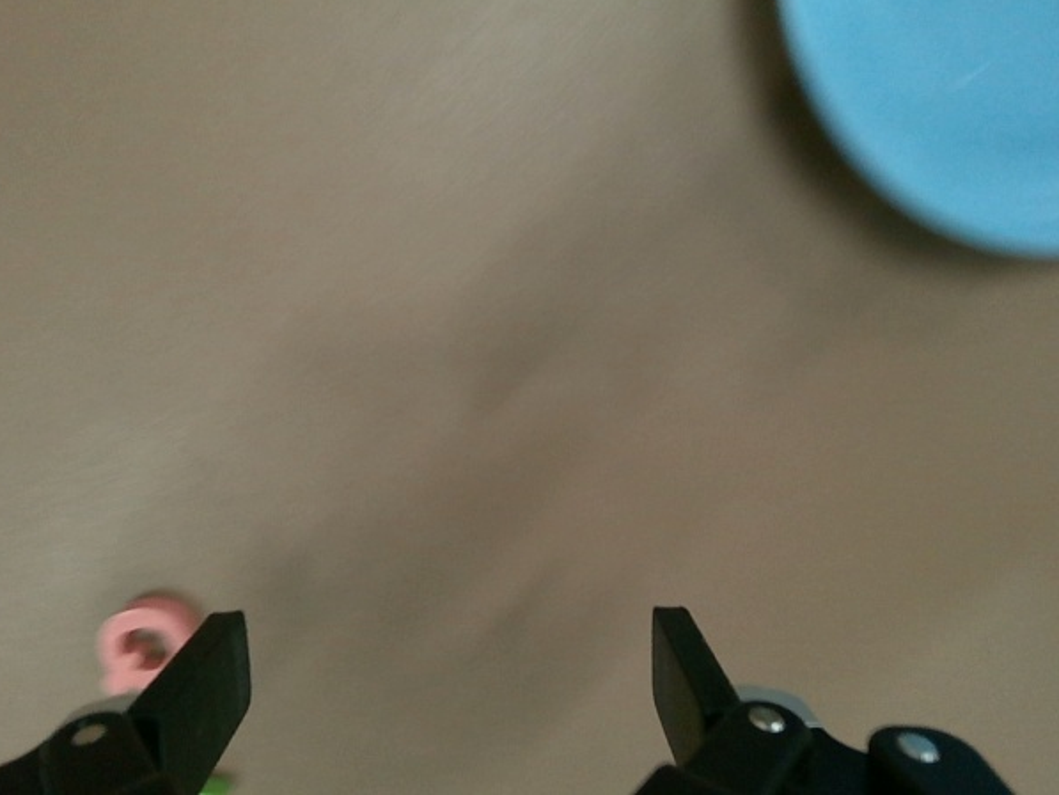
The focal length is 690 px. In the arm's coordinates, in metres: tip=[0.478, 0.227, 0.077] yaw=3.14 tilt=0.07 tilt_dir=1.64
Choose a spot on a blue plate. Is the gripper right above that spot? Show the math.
Blue plate: at (923, 45)
Where the gripper would land: (461, 494)
Gap right in the image ≈ 0.151 m
Gap up in the image ≈ 0.149 m
Image right, in the arm's axes = (cos(yaw), sin(yaw)) = (cos(3.14), sin(3.14)) = (-1.000, 0.002)
Image up, in the arm's axes = (-sin(yaw), cos(yaw)) = (-0.002, -1.000)
Move = gap right × image right + gap up × image up = 0.151 × (-1.000, 0.002) + 0.149 × (-0.002, -1.000) = (-0.151, -0.149) m
Goal = tip + move = (0.478, 0.227) + (-0.151, -0.149) = (0.327, 0.078) m
Distance to move = √((-0.151)² + (-0.149)²) = 0.212 m
Lined up (within 0.02 m)? 0.212 ≥ 0.02, so no
